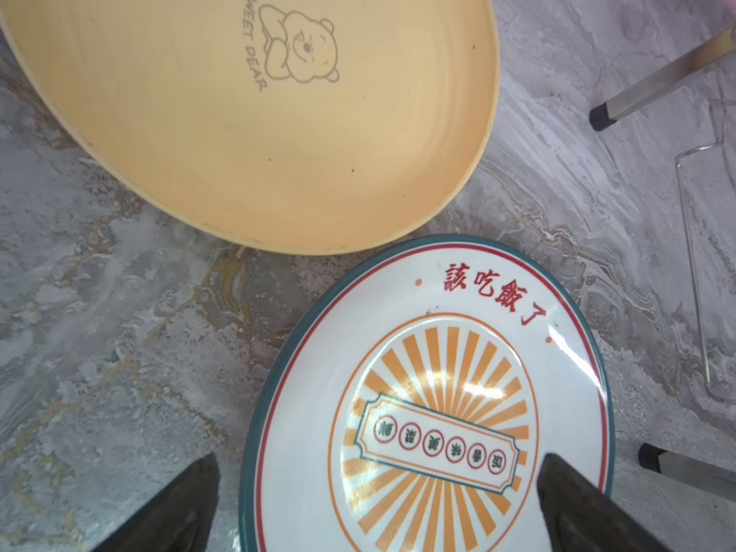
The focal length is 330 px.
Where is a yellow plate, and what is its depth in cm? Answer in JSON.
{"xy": [295, 120], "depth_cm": 15.7}
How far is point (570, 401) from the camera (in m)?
0.196
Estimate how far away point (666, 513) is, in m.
0.239
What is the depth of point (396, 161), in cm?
17.3
